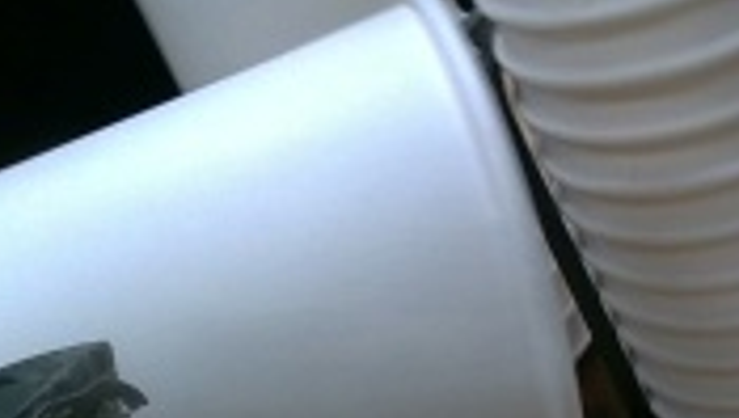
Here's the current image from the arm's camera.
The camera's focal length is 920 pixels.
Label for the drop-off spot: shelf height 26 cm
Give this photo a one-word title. Cups
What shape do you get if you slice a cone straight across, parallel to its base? A circle
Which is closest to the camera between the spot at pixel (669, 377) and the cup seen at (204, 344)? The cup seen at (204, 344) is nearer the lens.
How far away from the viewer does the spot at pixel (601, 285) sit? That's 9.6 inches.
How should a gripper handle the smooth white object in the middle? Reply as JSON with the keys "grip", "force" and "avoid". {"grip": "around the sides", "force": "light", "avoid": "squeezing hard enough to crush or dent it"}
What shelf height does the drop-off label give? The label gives a shelf height of 26 cm.
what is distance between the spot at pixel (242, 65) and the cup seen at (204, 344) ~4.5 inches
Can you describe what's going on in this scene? A smooth, pale object shaped like a cup lies at a tilt across the middle of the view. To its right is a column of ridged, off-white rims that looks like a stack of nested cups. The background is mostly dark, and a dull grey-green piece pokes in at the lower left.
